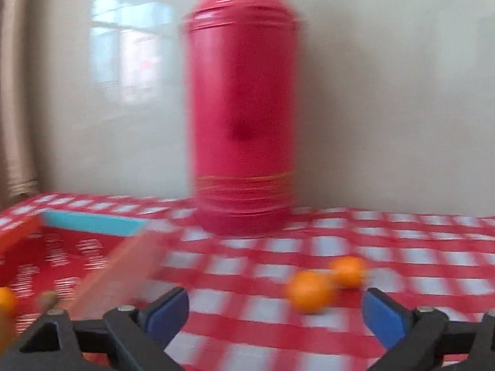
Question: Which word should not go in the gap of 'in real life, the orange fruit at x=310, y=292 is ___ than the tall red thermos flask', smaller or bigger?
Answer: bigger

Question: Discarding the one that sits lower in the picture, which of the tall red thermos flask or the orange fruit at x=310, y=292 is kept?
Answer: the tall red thermos flask

